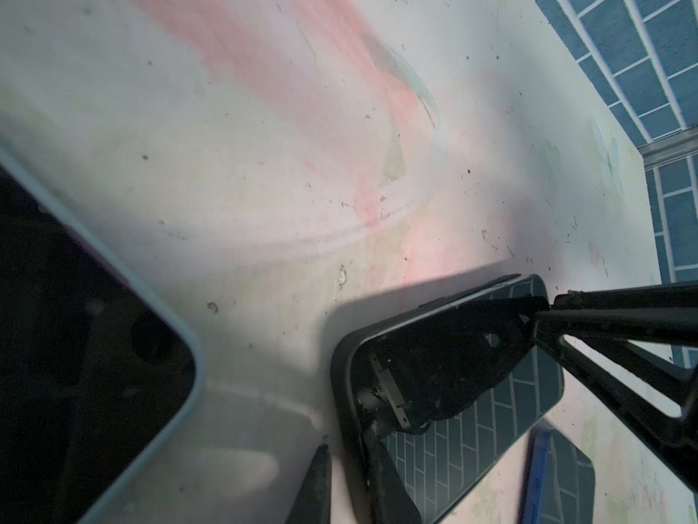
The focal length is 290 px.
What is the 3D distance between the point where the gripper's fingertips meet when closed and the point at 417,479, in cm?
3.2

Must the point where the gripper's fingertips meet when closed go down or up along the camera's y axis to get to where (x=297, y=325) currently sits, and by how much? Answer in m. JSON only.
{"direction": "up", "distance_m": 0.038}

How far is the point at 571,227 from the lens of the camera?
0.873ft

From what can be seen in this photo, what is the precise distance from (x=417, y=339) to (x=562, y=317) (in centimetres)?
7.3

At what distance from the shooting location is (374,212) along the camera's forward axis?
129mm

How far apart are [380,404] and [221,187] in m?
0.085

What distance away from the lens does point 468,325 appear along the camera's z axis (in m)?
0.129

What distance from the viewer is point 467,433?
116 mm

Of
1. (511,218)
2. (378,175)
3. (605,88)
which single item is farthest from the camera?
(605,88)

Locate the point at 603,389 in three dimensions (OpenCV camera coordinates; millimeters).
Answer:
(104, 49, 116)

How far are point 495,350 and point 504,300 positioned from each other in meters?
0.025

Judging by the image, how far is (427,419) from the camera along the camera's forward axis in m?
0.107

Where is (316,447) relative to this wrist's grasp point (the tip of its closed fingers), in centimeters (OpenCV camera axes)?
(-1.0, -0.1, 0.4)

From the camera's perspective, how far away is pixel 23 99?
71mm

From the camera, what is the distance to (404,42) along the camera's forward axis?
0.164 metres

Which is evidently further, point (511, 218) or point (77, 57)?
point (511, 218)

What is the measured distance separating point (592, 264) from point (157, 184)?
353 mm

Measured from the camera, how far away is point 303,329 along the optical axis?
9.9 cm

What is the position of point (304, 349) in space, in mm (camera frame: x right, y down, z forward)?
(-15, 28, 98)

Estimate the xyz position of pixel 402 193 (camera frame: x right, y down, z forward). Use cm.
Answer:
(2.5, -2.9, 14.2)

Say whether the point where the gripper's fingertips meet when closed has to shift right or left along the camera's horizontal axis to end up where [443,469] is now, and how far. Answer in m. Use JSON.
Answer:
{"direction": "right", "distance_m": 0.037}

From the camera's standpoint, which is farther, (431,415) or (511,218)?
(511,218)

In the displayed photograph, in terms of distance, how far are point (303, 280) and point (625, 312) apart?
0.412 ft

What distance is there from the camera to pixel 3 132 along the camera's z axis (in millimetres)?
68

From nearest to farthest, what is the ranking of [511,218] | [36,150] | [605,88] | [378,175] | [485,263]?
[36,150]
[378,175]
[485,263]
[511,218]
[605,88]

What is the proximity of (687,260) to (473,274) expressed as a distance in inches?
23.61

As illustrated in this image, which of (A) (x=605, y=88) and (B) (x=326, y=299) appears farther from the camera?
(A) (x=605, y=88)
